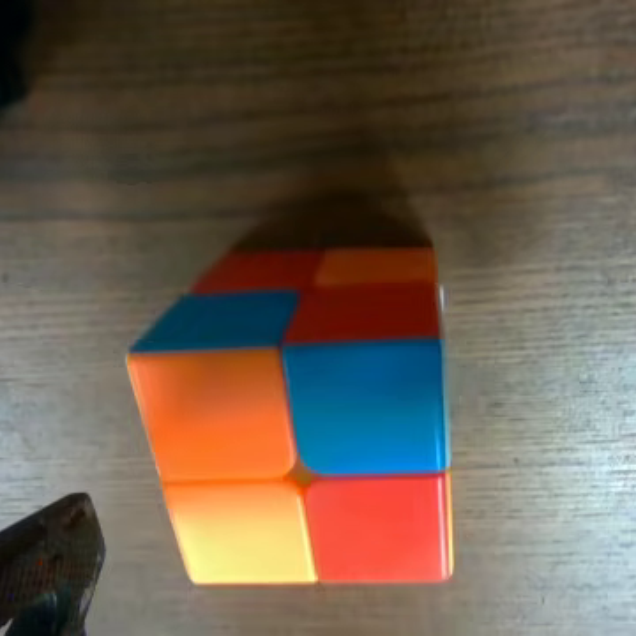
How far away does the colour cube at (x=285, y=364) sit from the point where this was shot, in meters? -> Approximately 0.088m
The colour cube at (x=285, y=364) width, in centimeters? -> Approximately 4.9cm
